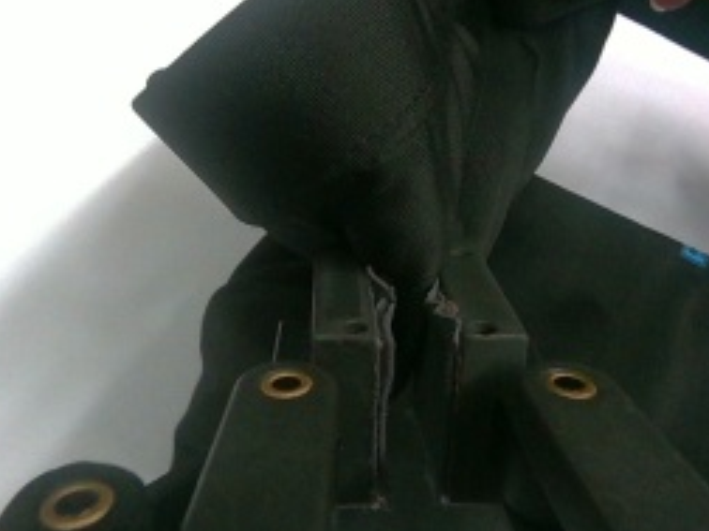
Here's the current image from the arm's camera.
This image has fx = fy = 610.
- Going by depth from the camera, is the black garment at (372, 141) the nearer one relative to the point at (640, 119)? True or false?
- true
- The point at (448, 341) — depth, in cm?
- 8.2 cm.
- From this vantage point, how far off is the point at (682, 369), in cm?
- That's 24.1 cm.
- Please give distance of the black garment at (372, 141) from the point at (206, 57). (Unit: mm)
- ~27 mm
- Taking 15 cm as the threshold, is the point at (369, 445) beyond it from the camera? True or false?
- false
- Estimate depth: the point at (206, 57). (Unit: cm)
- 8.9 cm, roughly.
